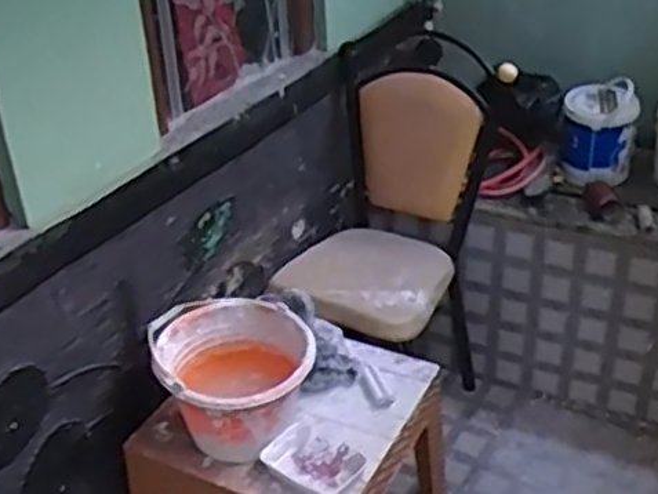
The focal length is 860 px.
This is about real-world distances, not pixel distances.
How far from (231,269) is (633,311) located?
0.956 meters

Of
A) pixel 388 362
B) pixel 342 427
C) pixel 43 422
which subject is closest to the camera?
pixel 43 422

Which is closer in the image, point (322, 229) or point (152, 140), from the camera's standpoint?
point (152, 140)

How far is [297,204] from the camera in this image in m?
2.059

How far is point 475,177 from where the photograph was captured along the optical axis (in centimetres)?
195.8

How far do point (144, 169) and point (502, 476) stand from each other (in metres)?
1.151

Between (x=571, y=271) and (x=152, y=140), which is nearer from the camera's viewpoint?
(x=152, y=140)

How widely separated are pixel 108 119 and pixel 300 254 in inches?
29.11

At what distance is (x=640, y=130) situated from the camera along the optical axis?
2.118 meters

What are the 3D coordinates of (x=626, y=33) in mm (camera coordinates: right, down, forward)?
(713, -510, 2037)

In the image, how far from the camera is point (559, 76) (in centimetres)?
213.3

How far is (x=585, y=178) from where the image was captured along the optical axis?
2.075 meters

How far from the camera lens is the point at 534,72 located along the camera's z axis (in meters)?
2.152

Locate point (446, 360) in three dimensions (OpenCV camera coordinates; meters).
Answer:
(0.317, 0.307, 2.314)

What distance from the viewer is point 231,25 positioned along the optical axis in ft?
5.519

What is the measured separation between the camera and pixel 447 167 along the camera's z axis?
6.712 ft

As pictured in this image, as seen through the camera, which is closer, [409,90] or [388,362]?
[388,362]

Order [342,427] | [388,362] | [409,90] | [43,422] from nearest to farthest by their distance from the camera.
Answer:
[43,422] < [342,427] < [388,362] < [409,90]

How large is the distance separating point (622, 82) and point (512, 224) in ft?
1.403

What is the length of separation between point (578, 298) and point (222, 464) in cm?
101.2

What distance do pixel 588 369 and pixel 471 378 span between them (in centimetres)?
31.8

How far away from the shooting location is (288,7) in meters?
1.823

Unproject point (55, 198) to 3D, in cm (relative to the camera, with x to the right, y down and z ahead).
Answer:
(-41.0, -7.4, 130.8)
